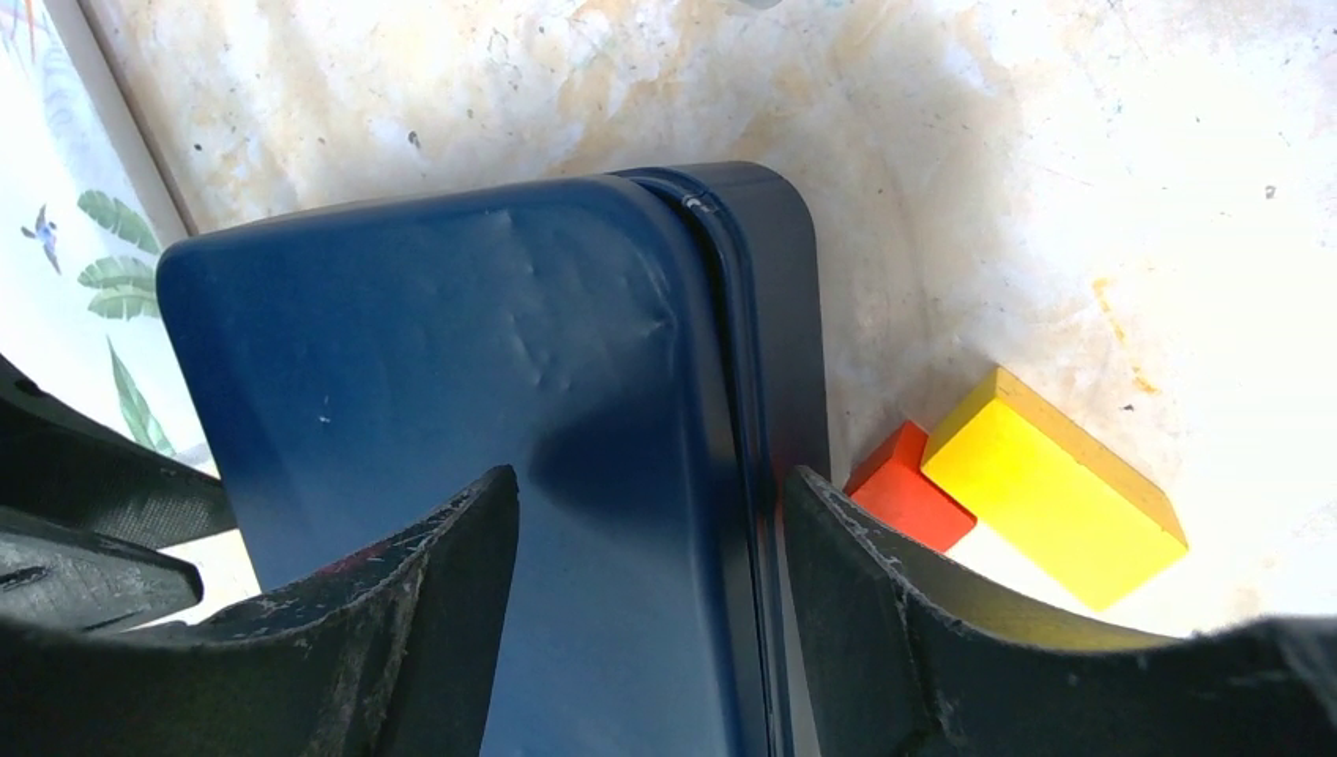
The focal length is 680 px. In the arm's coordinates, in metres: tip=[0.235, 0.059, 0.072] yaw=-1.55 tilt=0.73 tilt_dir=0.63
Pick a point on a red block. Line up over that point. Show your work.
Red block: pixel (888, 488)
Spot straight below the gripper: (651, 477)
Gap right in the picture ~ 0.045 m
Gap up in the picture ~ -0.009 m
Picture right, in the arm's axes = (cos(yaw), sin(yaw)) = (cos(-1.55), sin(-1.55)) = (0.021, -1.000)
Picture up, in the arm's axes = (-sin(yaw), cos(yaw)) = (1.000, 0.021)
Move = gap right * picture right + gap up * picture up = 0.045 * (0.021, -1.000) + (-0.009) * (1.000, 0.021) = (-0.008, -0.045) m
Target = tip + move = (0.235, 0.059) + (-0.008, -0.045) = (0.227, 0.014) m
Length of the move = sqrt((-0.008)**2 + (-0.045)**2) = 0.046 m
Already lined up (within 0.02 m)? 0.046 >= 0.02, so no
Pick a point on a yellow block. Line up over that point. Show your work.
Yellow block: pixel (1065, 500)
Spot straight below the gripper: (651, 477)
Gap right in the picture ~ 0.082 m
Gap up in the picture ~ -0.003 m
Picture right, in the arm's axes = (cos(yaw), sin(yaw)) = (cos(-1.55), sin(-1.55)) = (0.021, -1.000)
Picture up, in the arm's axes = (-sin(yaw), cos(yaw)) = (1.000, 0.021)
Move = gap right * picture right + gap up * picture up = 0.082 * (0.021, -1.000) + (-0.003) * (1.000, 0.021) = (-0.001, -0.082) m
Target = tip + move = (0.235, 0.059) + (-0.001, -0.082) = (0.234, -0.023) m
Length of the move = sqrt((-0.001)**2 + (-0.082)**2) = 0.082 m
Already lined up (within 0.02 m)? 0.082 >= 0.02, so no
